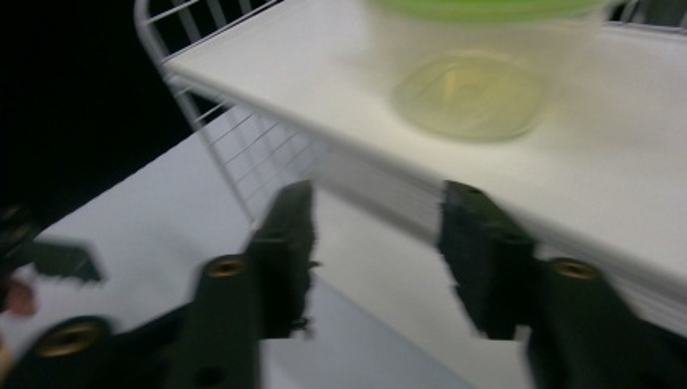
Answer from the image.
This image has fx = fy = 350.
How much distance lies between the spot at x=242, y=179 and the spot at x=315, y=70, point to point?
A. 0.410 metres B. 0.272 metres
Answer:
B
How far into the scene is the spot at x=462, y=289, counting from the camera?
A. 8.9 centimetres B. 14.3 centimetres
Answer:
A
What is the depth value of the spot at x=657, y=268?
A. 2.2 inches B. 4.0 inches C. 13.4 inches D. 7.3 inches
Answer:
B
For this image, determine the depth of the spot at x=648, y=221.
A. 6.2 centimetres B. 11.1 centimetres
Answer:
B
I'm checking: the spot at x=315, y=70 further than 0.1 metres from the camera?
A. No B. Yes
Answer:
B
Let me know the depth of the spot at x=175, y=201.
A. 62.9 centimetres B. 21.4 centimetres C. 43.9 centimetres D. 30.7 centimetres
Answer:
C
